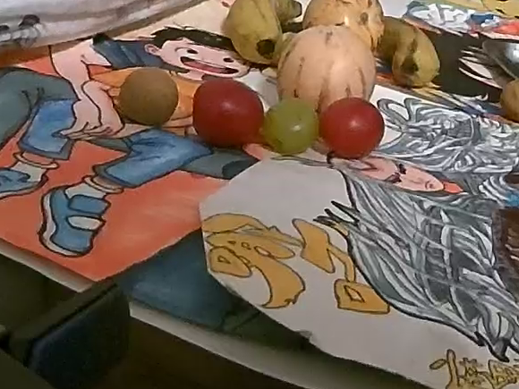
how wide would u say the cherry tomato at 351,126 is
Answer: 3 centimetres.
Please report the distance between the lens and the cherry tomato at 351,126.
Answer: 30 centimetres.
